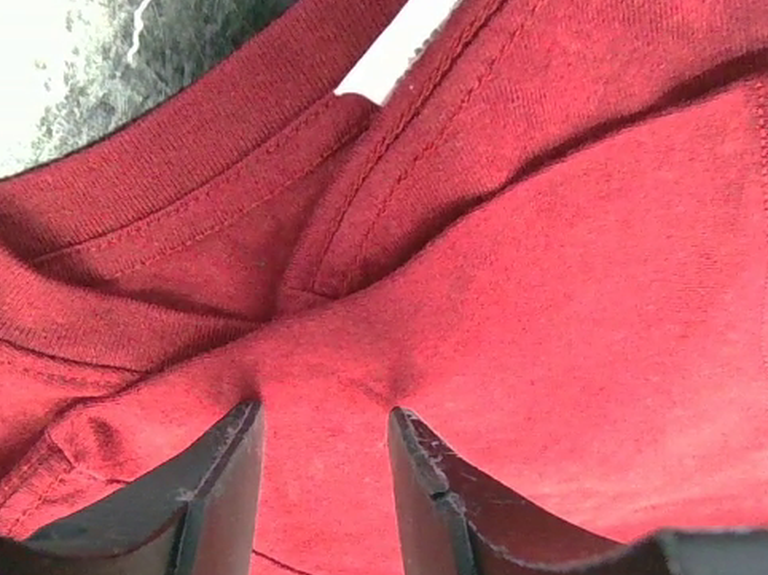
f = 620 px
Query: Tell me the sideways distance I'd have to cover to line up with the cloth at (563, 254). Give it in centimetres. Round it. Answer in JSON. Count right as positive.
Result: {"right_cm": 5}
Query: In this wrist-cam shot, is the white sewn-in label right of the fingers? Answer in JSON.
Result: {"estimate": true}
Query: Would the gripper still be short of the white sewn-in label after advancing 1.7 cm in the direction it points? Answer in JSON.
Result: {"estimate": true}
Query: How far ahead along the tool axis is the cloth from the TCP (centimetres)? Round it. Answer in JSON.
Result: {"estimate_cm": 2}
